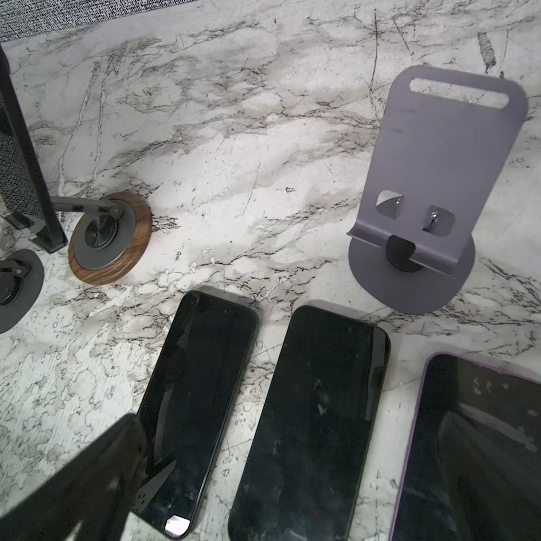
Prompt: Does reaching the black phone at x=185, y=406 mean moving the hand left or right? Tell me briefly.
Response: Measured against the claw, the black phone at x=185, y=406 lies left.

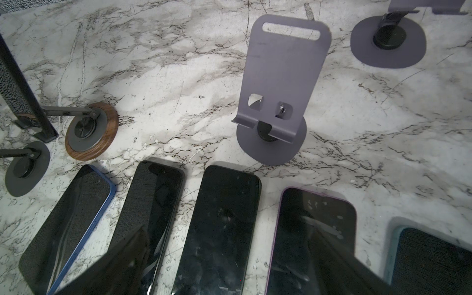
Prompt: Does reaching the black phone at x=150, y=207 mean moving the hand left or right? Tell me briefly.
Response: Measured against the claw, the black phone at x=150, y=207 lies left.

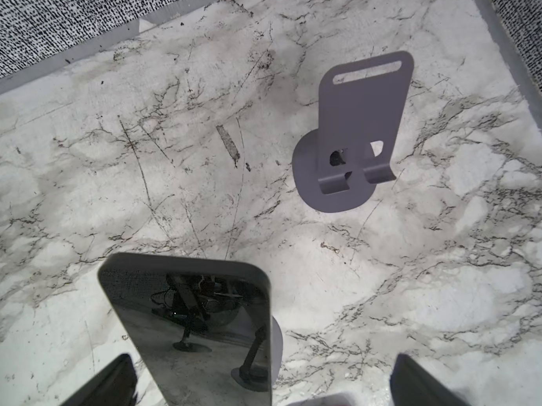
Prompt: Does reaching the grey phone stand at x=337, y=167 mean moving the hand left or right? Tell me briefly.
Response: Measured against the claw, the grey phone stand at x=337, y=167 lies right.

